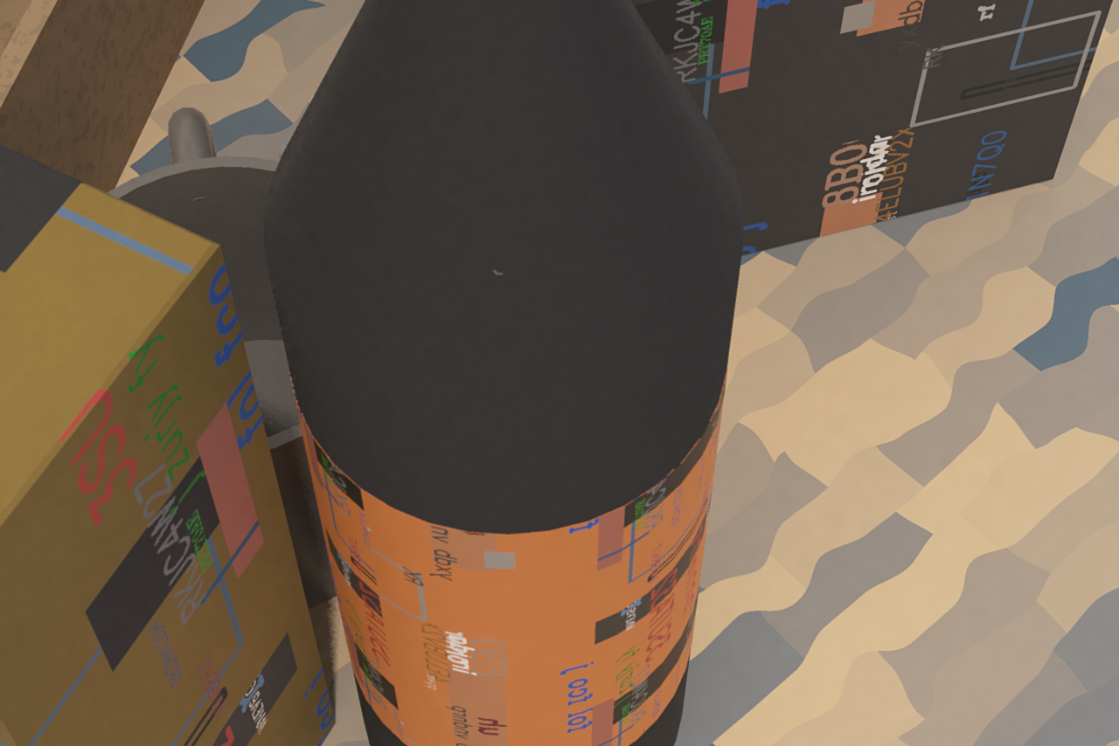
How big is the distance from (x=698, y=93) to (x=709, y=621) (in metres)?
0.13

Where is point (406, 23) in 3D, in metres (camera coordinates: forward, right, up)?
(0.264, -0.020, 0.046)

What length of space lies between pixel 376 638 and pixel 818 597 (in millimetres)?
141

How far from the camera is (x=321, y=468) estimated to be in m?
0.34

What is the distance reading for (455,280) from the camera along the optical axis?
0.932 ft

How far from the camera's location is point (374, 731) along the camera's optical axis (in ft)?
1.45

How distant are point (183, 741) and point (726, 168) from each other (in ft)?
0.52

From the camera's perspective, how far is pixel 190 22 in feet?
1.92

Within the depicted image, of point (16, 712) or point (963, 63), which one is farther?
point (963, 63)

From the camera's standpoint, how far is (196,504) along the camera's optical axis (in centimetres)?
34.3

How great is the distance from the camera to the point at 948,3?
1.566 feet

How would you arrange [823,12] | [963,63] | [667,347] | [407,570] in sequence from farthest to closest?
[963,63] > [823,12] > [407,570] > [667,347]

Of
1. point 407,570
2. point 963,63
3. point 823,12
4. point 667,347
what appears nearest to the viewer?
point 667,347

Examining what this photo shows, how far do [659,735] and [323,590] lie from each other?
0.306ft

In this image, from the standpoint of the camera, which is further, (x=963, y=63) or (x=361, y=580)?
(x=963, y=63)

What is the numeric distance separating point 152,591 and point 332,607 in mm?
147

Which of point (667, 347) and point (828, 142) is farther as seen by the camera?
point (828, 142)

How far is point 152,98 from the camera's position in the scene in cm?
56.8

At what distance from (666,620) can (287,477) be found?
0.314 feet

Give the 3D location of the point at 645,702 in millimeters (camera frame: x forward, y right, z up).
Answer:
(412, 18, -68)

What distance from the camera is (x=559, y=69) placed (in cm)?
26.8

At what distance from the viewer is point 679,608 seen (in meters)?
0.39

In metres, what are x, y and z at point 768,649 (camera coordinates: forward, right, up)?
(0.480, 0.050, -0.066)
